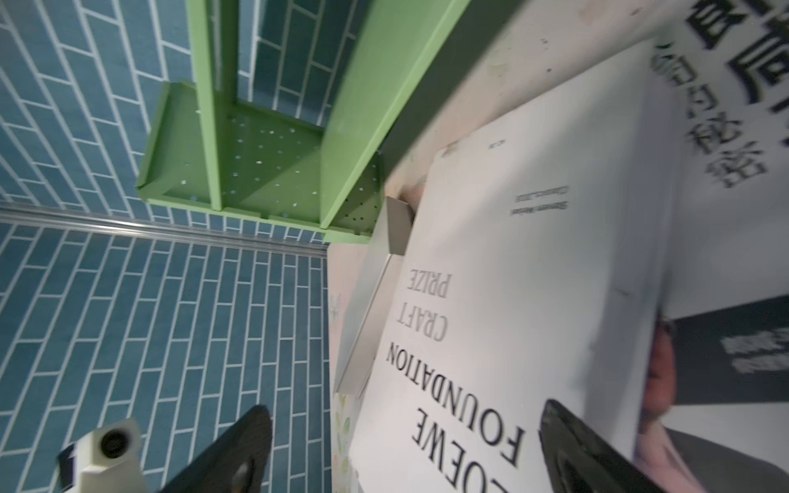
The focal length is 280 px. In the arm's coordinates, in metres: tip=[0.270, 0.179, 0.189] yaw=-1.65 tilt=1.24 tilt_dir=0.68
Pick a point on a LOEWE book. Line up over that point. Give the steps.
LOEWE book: at (512, 277)
Where the gripper would land: (526, 401)
Error right in the picture ≈ -0.008 m
Error up in the picture ≈ 0.055 m
Picture right, in the arm's axes = (cos(yaw), sin(yaw)) = (cos(-1.65), sin(-1.65)) = (-0.079, -0.997)
Picture up, in the arm's axes = (-sin(yaw), cos(yaw)) = (0.997, -0.079)
Move = error right × picture right + error up × picture up = -0.008 × (-0.079, -0.997) + 0.055 × (0.997, -0.079) = (0.055, 0.004) m
Goal = tip + move = (0.270, 0.179) + (0.055, 0.004) = (0.325, 0.183) m
Length of the move = √(0.055² + 0.004²) = 0.055 m
Lined up before the move (within 0.02 m)? 0.055 ≥ 0.02, so no
